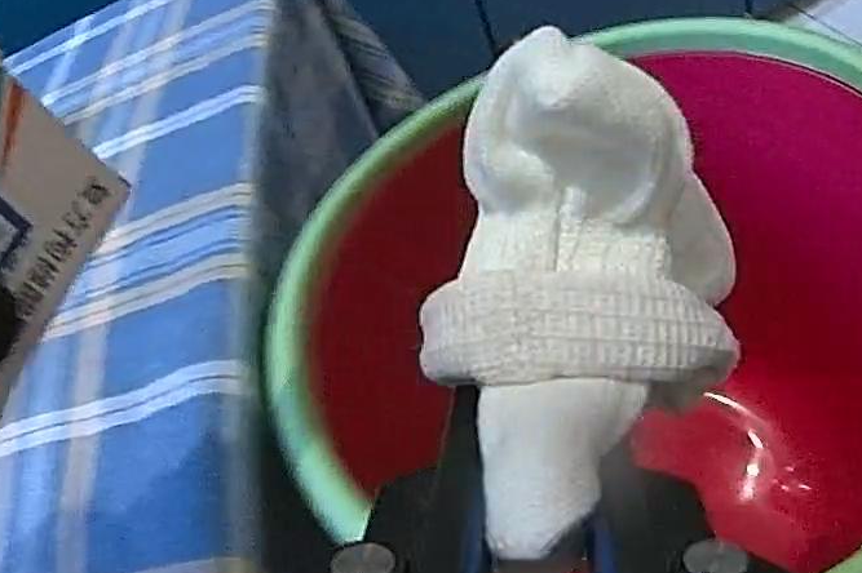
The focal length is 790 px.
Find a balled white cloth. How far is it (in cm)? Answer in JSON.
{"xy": [587, 258], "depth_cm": 11.0}
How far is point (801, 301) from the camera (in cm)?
37.8
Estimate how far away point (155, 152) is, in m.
0.324
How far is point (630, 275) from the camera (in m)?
0.108
